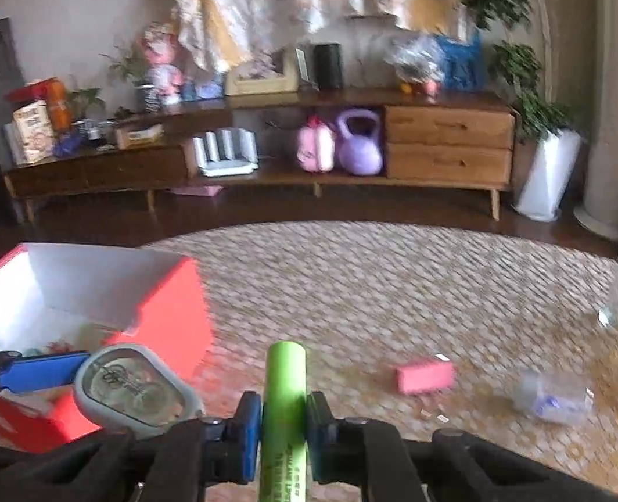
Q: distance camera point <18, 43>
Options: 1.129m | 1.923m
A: 1.923m
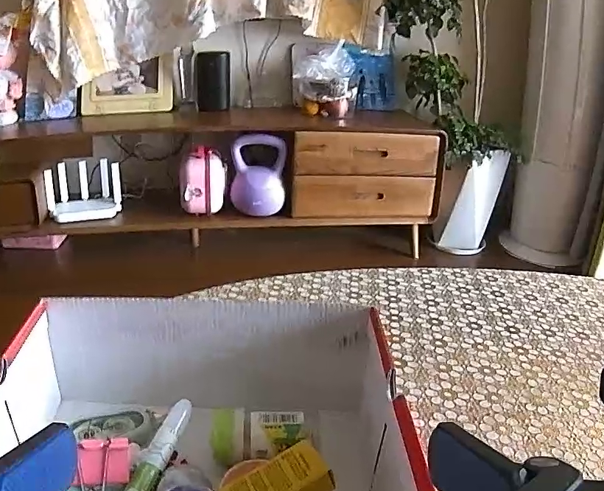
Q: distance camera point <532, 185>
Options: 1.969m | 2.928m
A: 1.969m
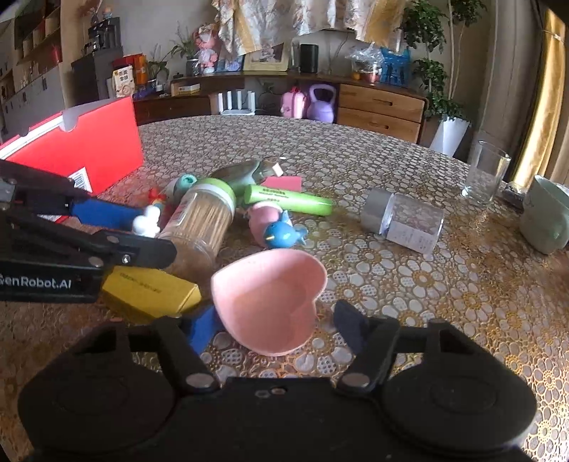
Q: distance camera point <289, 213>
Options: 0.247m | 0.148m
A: 0.247m
